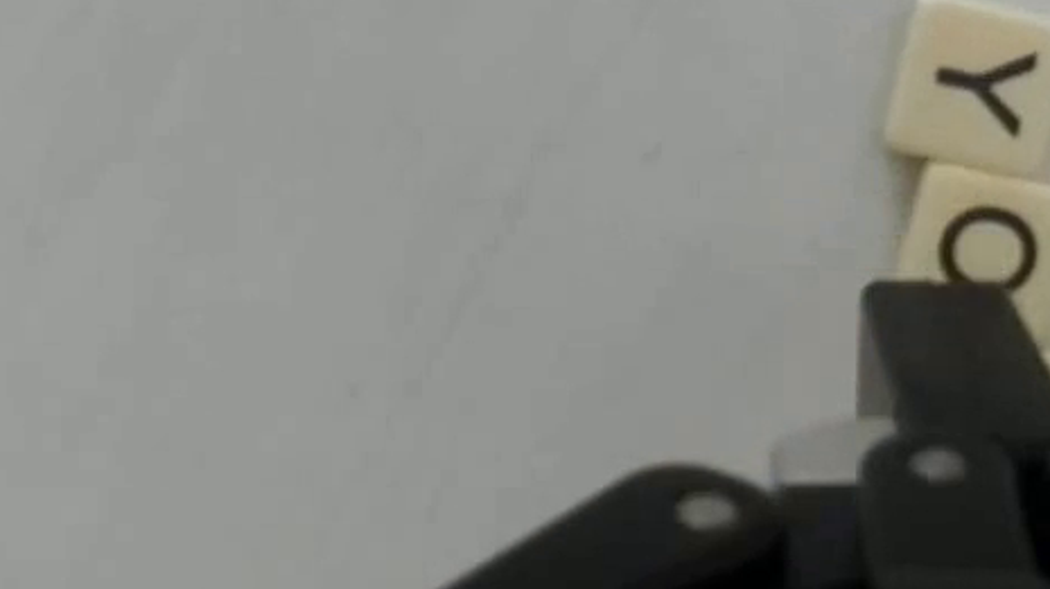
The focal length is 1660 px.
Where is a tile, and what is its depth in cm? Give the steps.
Position in the image: (985, 59)
Endpoints: (961, 163), (998, 7)
Apparent size = √((998 − 961)² + (163 − 7)²) = 160 px
Real size ≈ 1.8 cm
Distance from the camera = focal length × real size ÷ apparent size = 1660 × 1.8 ÷ 160 = 18.7 cm
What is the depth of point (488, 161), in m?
0.19
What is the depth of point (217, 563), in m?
0.19
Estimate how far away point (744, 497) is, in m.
0.12
